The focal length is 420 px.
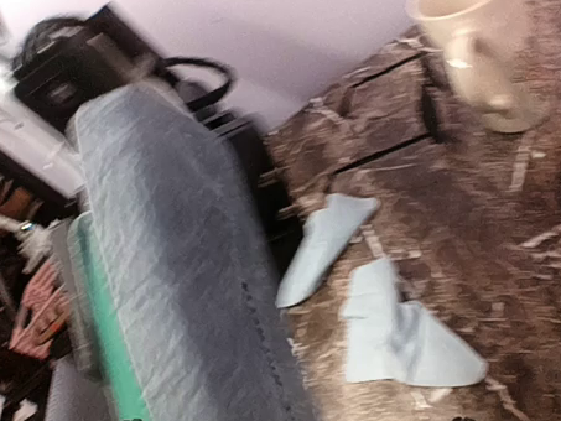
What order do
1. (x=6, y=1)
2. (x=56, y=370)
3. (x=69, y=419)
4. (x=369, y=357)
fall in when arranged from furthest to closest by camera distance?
1. (x=56, y=370)
2. (x=69, y=419)
3. (x=6, y=1)
4. (x=369, y=357)

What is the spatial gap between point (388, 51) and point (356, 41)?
0.246ft

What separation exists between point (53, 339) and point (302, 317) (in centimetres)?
56.2

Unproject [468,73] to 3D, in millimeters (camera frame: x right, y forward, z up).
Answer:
(128, 262, 95)

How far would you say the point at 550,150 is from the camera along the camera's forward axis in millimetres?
309

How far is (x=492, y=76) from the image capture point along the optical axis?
295 mm

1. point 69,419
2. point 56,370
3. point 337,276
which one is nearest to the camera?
point 337,276

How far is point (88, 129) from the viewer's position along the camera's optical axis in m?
0.087

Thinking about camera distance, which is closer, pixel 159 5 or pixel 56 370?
pixel 159 5

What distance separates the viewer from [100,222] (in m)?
0.082

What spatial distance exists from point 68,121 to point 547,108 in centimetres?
37.1

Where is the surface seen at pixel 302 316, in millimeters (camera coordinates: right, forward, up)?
(21, 394, -100)

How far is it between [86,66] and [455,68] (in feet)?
0.773

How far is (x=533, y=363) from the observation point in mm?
229

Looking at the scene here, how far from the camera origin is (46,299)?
0.854 metres

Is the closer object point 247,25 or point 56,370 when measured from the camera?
point 247,25

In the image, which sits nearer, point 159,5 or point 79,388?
point 159,5

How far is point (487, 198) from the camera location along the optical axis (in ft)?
1.079

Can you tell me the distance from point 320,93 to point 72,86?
530 mm

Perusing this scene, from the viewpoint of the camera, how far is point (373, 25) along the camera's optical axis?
2.046 ft

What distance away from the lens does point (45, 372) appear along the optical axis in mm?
729

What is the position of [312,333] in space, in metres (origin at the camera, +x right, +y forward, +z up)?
(0.029, 0.374, -0.112)

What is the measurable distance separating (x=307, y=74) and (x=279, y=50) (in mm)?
63
